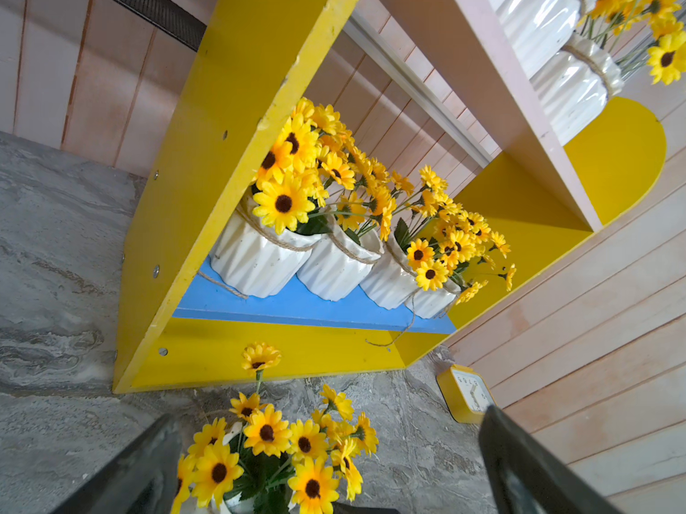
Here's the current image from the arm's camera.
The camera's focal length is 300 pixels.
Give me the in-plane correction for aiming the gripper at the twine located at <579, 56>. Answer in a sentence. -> In the wrist camera view, aligning the jaws with the twine located at <579, 56> takes a move of 0.241 metres to the right and 0.112 metres up.
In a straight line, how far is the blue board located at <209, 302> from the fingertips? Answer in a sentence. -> The distance from the fingertips to the blue board is 0.194 metres.
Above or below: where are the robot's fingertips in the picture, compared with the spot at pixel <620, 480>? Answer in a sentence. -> In the picture, the robot's fingertips are above the spot at pixel <620, 480>.
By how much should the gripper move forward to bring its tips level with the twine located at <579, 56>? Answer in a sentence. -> The fingertips would come level with the twine located at <579, 56> after a forward move of 0.278 metres.
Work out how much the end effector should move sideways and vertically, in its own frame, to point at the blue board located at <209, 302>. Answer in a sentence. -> The sideways and vertical offset from the gripper's axis to the blue board located at <209, 302> is 0.103 metres to the left and 0.067 metres down.
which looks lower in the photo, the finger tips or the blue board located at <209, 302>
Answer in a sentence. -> The finger tips are lower in the photo.
